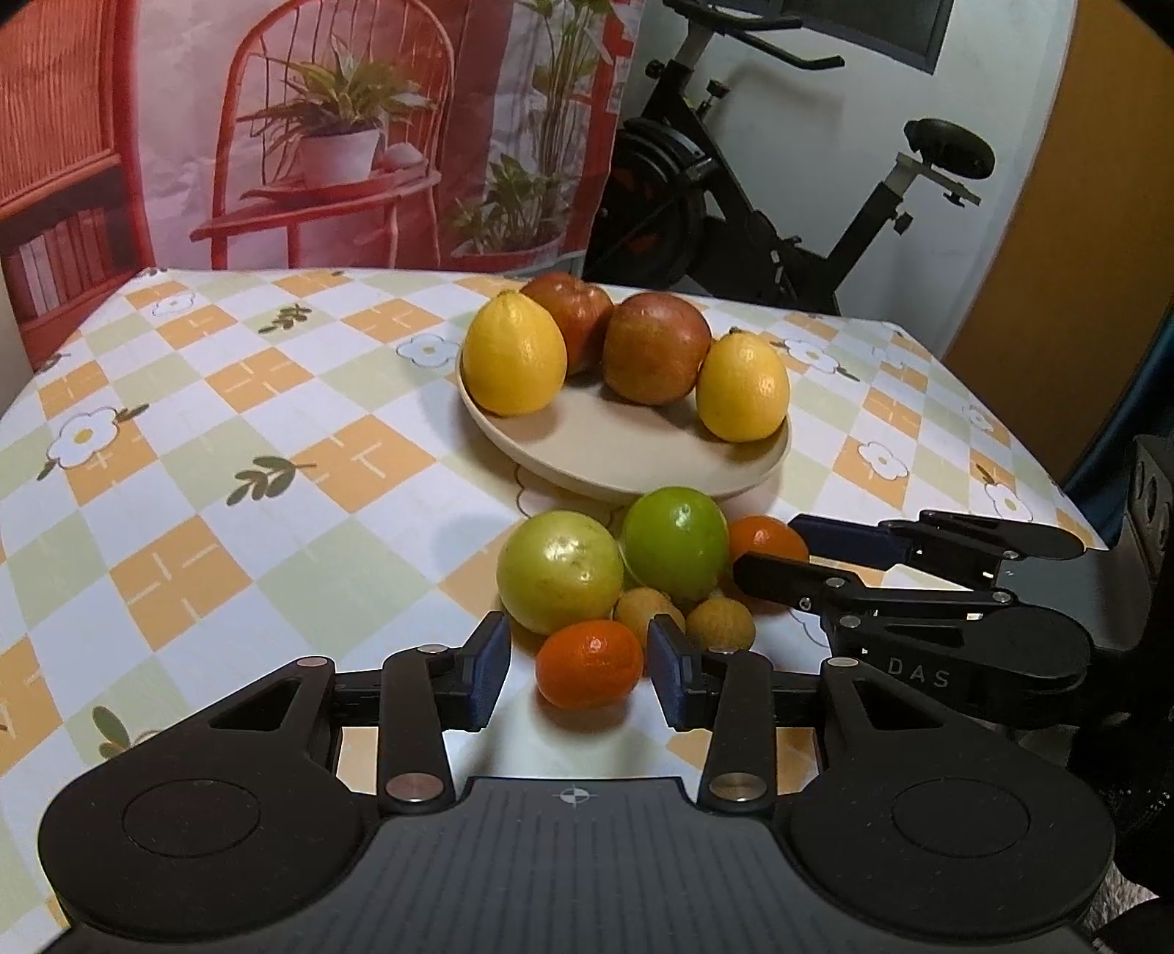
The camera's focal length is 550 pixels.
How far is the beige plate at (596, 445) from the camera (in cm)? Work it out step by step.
True size: about 15.9 cm
Opposite edges: (471, 415), (772, 471)
Apparent size = sqrt((772 - 471)^2 + (471 - 415)^2) = 306 px
Depth = focal length * true size / apparent size = 550 * 15.9 / 306 = 28.6 cm
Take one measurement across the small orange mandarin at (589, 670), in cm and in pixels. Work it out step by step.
True size: about 2.9 cm
Opposite edges: (580, 622), (597, 706)
Apparent size = sqrt((597 - 580)^2 + (706 - 622)^2) = 86 px
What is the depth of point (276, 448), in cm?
26.0
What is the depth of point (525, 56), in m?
0.794
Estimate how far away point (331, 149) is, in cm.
65.2
